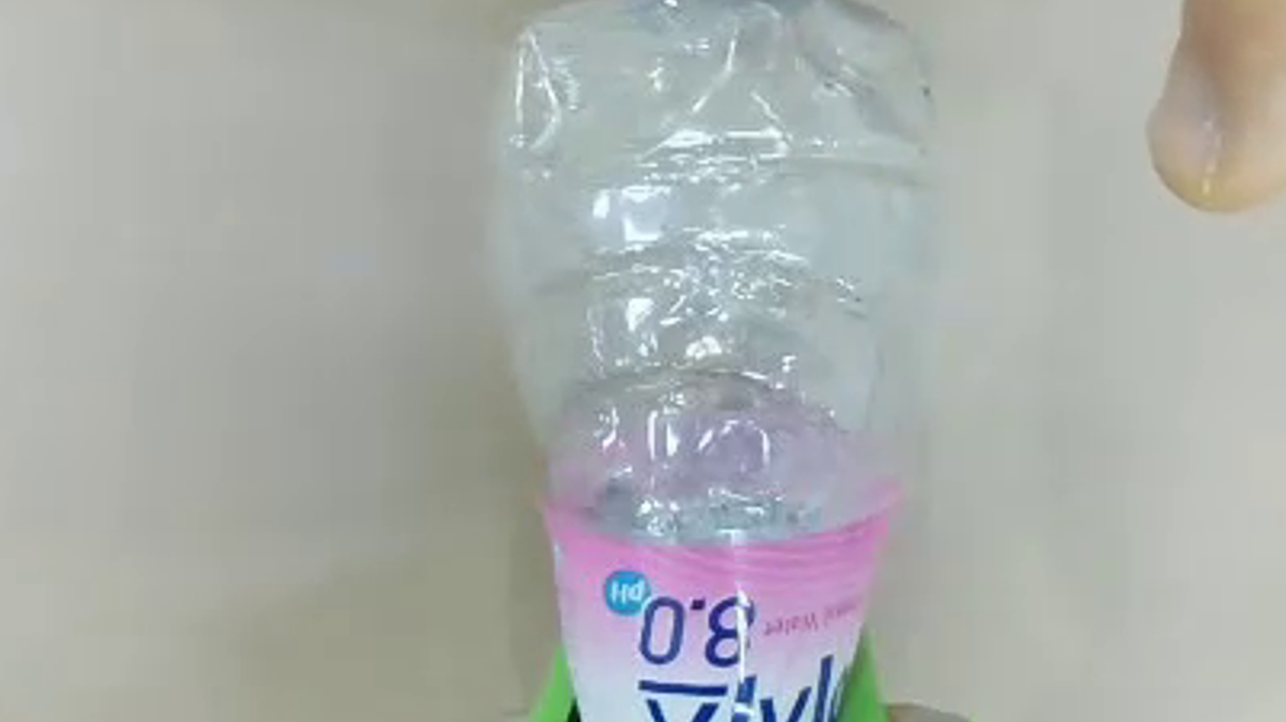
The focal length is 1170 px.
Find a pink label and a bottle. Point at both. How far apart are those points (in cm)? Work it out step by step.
Pink label: pixel (707, 649), depth ~ 11.0 cm
Bottle: pixel (713, 200), depth ~ 11.5 cm
Difference in the image plane ~ 4.4 cm
Depth difference = 11.5 - 11.0 = 0.5 cm
Straight-line distance = sqrt(difference in the image plane**2 + depth difference**2) = sqrt(4.4**2 + 0.5**2) = 4.4 cm
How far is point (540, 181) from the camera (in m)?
0.118
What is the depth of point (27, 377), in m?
0.157
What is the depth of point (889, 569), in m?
0.177
